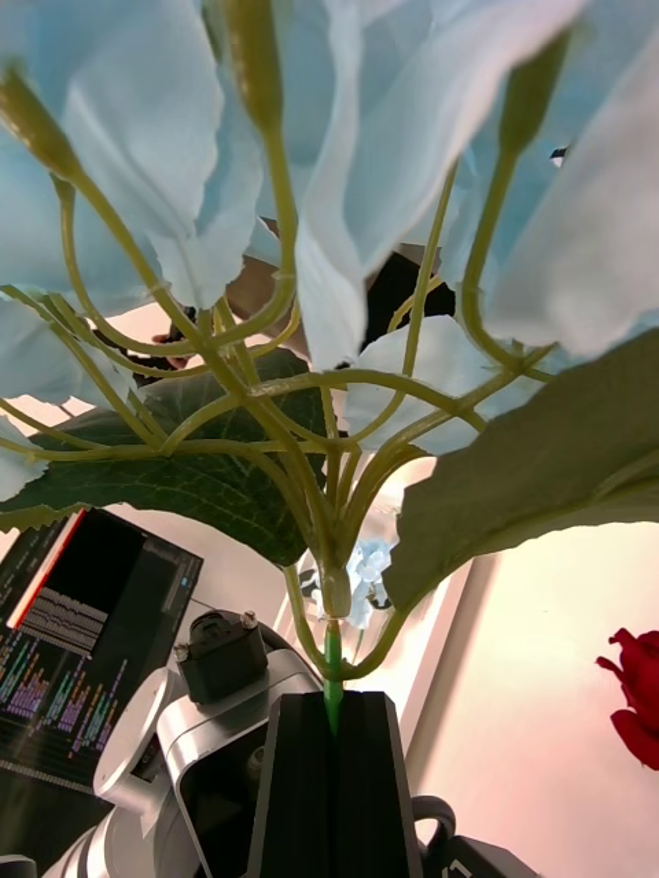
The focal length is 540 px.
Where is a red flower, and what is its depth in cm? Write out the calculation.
Pixel: (637, 694)
Edge pixels: (627, 630), (627, 748)
Size in pixels = 748 - 630 = 118 px
Physical size ≈ 7.0 cm
Depth = focal length · physical size / size in pixels = 540 · 7.0 / 118 = 32.0 cm
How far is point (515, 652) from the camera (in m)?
0.50
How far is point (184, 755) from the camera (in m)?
0.13
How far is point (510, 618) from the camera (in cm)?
52.6
